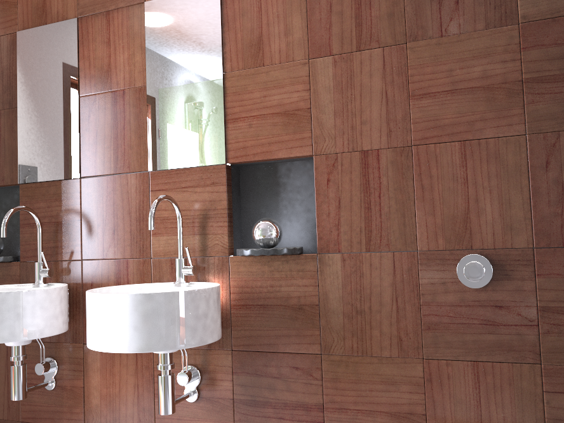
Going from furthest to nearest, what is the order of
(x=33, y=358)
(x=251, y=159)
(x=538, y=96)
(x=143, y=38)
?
(x=33, y=358)
(x=143, y=38)
(x=251, y=159)
(x=538, y=96)

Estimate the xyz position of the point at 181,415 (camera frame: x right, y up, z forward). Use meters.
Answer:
(-0.35, -0.71, 1.97)

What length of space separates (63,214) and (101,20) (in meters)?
0.77

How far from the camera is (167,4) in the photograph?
2.05 metres

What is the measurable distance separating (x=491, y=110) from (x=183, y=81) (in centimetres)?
105

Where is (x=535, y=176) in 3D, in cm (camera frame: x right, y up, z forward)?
(70, 10, 157)

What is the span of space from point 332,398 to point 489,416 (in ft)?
1.51

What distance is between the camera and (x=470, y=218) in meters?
1.64

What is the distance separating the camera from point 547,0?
1577 mm

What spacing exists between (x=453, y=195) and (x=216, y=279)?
83 cm

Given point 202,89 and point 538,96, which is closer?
point 538,96

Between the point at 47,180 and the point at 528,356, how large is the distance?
182 cm

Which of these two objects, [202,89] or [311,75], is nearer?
[311,75]

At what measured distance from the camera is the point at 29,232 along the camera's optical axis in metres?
2.26

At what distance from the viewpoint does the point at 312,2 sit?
185cm

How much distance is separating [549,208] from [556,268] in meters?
0.17

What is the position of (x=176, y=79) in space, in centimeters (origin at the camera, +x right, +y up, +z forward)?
(-38, 48, 202)

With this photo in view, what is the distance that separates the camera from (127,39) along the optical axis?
2112mm

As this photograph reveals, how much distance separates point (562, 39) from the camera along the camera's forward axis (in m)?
1.56

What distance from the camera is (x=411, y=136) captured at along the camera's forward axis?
172 centimetres

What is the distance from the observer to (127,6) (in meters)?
2.12

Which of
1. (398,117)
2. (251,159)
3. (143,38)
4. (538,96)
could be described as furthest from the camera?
(143,38)

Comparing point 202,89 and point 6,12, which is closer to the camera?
point 202,89
